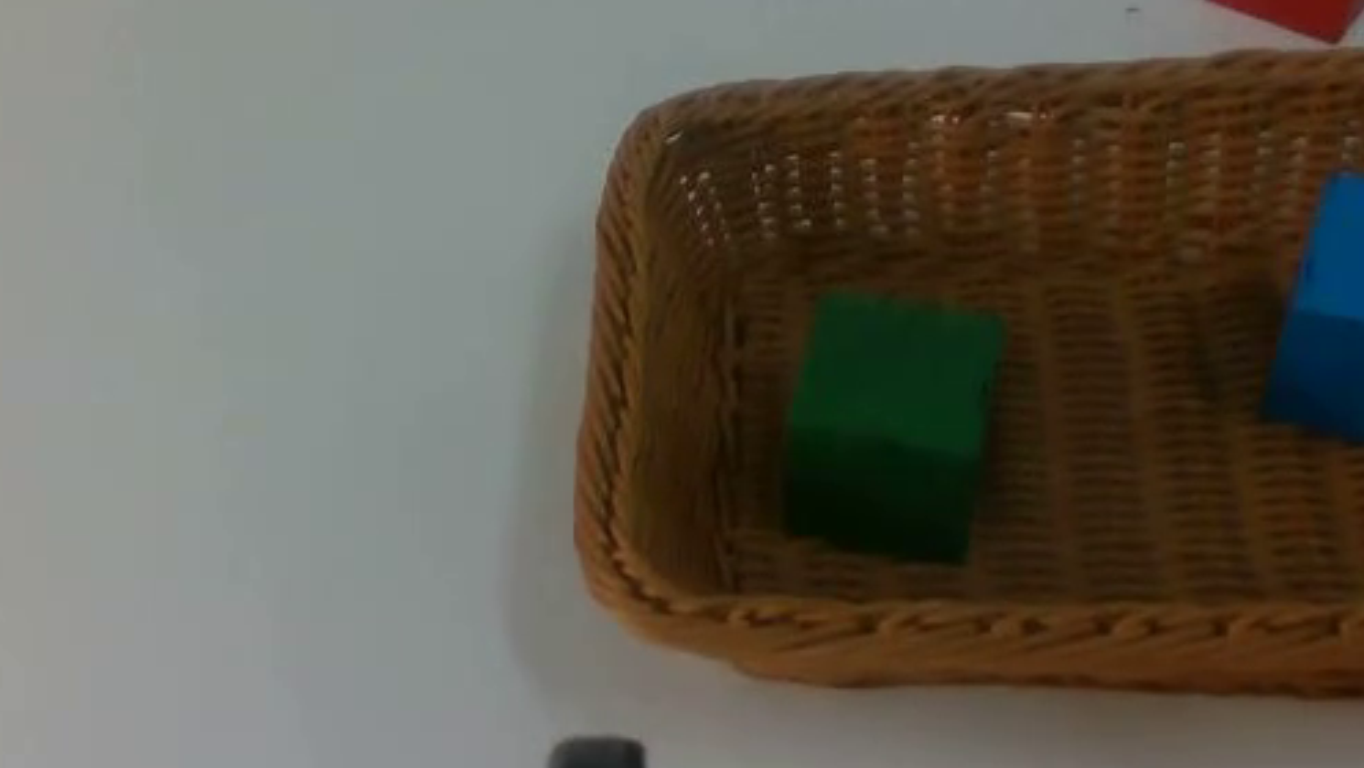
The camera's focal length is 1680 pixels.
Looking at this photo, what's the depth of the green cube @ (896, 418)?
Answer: 0.420 m
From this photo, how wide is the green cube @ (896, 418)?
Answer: 0.050 m
